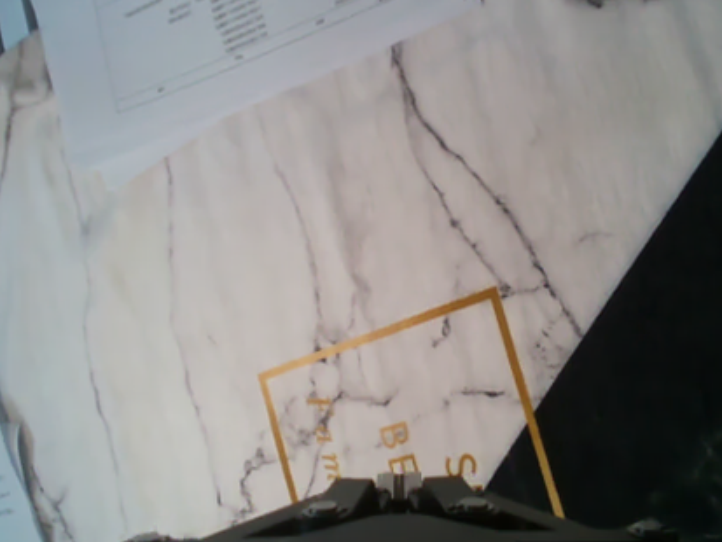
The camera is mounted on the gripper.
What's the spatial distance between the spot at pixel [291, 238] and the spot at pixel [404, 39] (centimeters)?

distance from the spot at pixel [291, 238] to the spot at pixel [404, 39] is roughly 13.5 cm

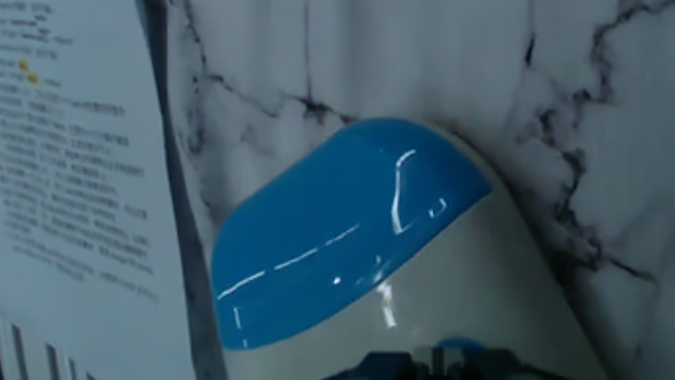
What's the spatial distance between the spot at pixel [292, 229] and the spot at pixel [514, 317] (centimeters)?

distance from the spot at pixel [292, 229] to the spot at pixel [514, 317] is roughly 8.7 cm

